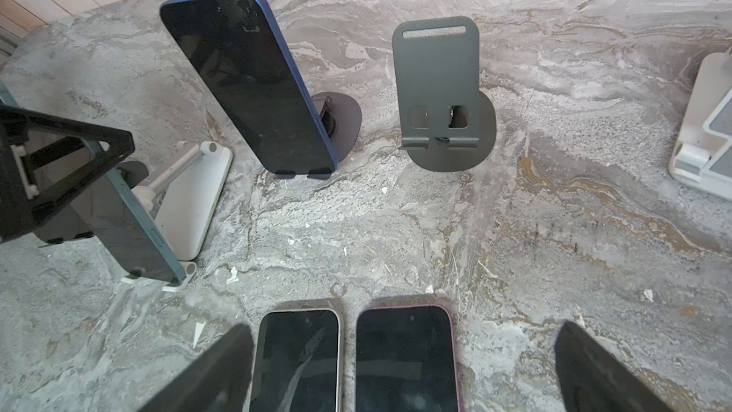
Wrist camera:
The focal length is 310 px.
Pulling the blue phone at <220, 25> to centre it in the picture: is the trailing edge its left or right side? left
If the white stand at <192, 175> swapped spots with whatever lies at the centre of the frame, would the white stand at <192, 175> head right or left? right
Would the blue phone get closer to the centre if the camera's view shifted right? no
